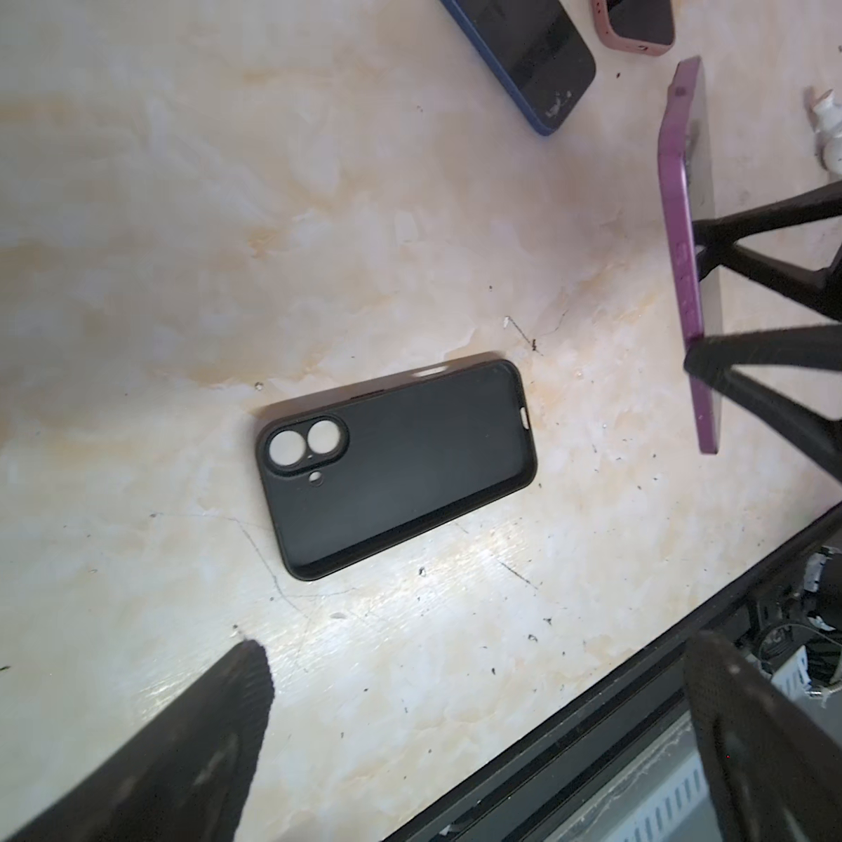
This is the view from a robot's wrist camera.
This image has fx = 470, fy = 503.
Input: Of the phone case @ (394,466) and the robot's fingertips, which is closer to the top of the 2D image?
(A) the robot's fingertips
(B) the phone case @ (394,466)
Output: B
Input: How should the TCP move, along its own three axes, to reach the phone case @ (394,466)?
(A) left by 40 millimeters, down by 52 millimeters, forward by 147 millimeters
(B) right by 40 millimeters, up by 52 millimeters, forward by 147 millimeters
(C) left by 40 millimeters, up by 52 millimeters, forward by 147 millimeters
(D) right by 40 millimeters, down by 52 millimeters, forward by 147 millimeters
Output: A
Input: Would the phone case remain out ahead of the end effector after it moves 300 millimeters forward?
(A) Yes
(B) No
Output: B
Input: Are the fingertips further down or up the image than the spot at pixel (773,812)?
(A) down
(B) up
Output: B
